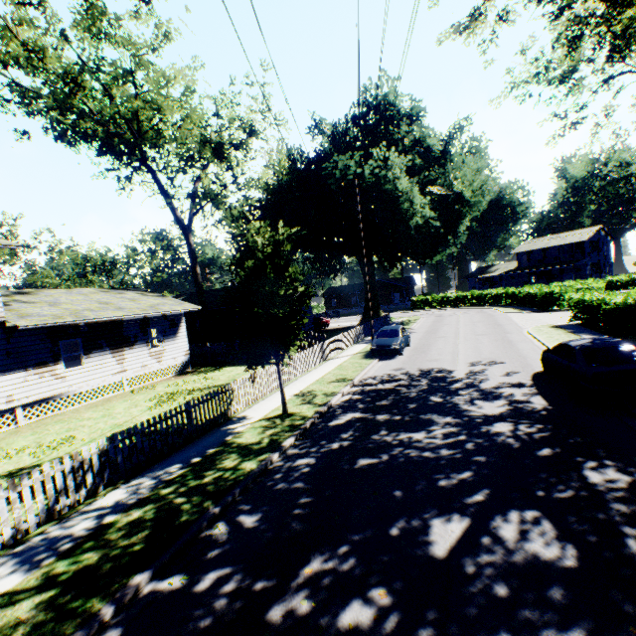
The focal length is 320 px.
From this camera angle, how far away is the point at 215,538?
5.86 metres

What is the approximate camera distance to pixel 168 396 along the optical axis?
16672 mm

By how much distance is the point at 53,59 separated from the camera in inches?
817

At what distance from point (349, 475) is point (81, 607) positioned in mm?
4993

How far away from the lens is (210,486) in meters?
7.41

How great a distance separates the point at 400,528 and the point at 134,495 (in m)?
6.06

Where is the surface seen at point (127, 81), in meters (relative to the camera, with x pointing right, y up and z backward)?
(-13.55, 16.80, -22.64)

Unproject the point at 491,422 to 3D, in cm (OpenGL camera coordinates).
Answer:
(496, -300, -909)

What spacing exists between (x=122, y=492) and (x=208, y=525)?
9.49 ft

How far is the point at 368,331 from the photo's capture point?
30500 mm

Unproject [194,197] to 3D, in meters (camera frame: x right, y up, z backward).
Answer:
(-10.23, 9.98, -26.28)

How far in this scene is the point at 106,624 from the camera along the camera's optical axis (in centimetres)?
444

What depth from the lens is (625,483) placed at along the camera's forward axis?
5914mm

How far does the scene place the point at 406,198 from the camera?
3062 centimetres

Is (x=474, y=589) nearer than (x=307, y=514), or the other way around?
(x=474, y=589)

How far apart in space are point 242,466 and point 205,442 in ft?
7.94

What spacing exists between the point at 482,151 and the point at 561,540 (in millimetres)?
93143

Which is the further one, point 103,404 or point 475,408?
point 103,404

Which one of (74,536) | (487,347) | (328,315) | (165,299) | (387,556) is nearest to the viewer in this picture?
(387,556)

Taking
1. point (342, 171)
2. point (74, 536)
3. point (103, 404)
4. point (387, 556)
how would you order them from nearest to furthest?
point (387, 556) → point (74, 536) → point (103, 404) → point (342, 171)

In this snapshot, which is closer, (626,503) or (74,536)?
(626,503)

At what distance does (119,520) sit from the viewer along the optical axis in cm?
655

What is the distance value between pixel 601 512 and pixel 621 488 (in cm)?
96
